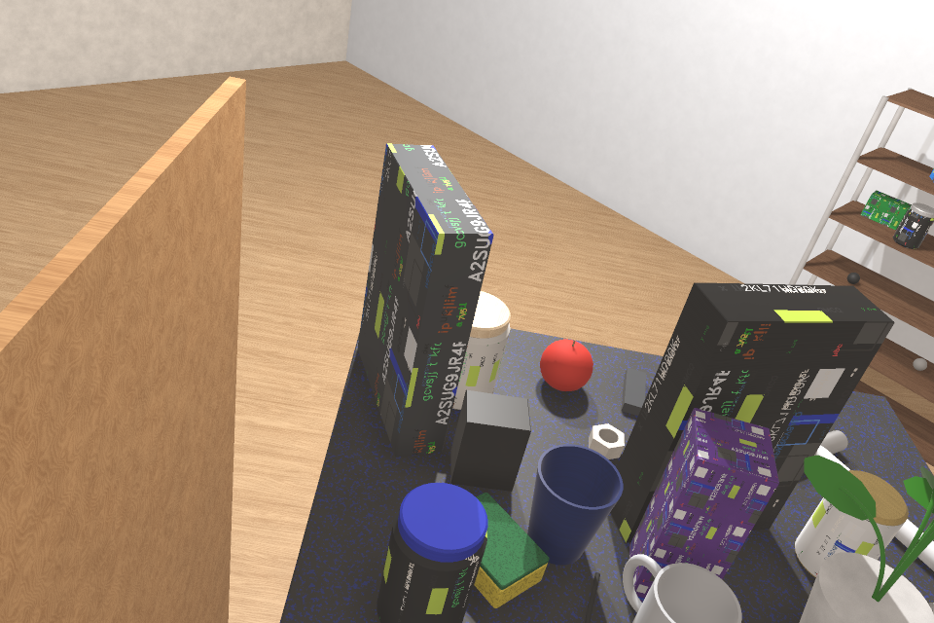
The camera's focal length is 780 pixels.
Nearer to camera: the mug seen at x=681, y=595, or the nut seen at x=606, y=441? the mug
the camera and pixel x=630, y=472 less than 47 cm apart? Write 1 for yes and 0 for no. 0
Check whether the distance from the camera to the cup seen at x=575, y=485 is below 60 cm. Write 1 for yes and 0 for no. 0
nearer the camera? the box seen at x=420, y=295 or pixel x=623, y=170 the box seen at x=420, y=295
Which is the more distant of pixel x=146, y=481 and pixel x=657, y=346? pixel x=657, y=346
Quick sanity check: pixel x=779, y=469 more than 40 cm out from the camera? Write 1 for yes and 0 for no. 1
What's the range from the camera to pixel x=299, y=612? 69.5 cm
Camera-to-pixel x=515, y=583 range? 73.1 cm
